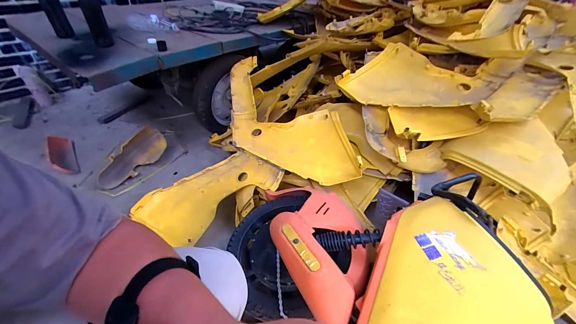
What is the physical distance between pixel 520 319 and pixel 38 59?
2.524 metres

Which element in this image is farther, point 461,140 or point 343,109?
point 343,109

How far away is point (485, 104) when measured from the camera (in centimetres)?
85.6

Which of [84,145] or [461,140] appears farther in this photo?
[84,145]

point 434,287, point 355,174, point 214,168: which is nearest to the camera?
point 434,287

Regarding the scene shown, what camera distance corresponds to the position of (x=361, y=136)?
107.9 centimetres

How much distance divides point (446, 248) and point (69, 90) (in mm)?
2312

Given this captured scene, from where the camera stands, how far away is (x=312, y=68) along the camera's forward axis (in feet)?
5.209

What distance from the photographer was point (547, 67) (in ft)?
3.535

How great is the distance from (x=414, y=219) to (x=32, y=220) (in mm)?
687

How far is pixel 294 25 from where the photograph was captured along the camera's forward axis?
4.918ft

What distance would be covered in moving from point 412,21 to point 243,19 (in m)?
0.872

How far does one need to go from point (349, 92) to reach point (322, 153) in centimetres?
26.8

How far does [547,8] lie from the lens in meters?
1.406

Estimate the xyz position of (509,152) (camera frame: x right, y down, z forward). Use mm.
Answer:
(724, -31, 855)

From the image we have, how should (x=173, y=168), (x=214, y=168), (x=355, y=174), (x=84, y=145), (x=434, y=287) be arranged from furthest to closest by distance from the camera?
(x=84, y=145) > (x=173, y=168) > (x=214, y=168) > (x=355, y=174) > (x=434, y=287)

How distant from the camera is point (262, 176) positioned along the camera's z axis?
1.017 m

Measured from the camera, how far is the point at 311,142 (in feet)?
3.506

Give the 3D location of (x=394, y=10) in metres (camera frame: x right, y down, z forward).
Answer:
(0.572, -0.815, 1.404)

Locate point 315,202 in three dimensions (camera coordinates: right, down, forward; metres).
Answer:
(0.085, 0.125, 0.805)

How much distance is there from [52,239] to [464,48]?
1.277 m

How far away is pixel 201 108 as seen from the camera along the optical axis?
1.350 metres

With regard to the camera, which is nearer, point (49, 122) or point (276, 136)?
point (276, 136)
